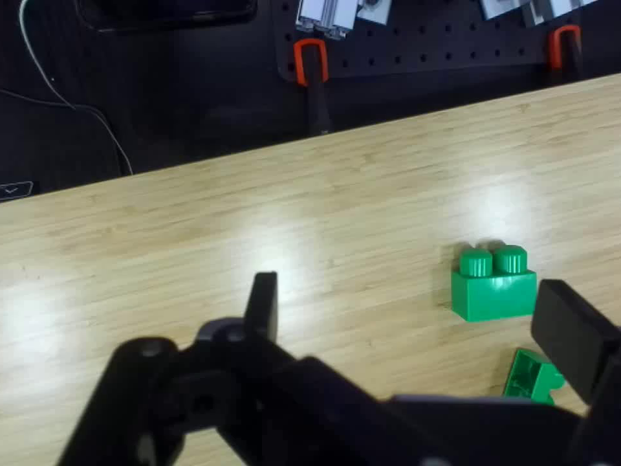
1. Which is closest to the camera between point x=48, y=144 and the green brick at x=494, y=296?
green brick at x=494, y=296
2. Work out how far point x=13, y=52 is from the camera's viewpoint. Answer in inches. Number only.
40.6
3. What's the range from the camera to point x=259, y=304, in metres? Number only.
0.131
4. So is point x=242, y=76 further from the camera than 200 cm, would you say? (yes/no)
no
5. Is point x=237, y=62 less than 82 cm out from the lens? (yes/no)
no
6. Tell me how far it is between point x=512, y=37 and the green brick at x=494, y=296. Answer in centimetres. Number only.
94.4
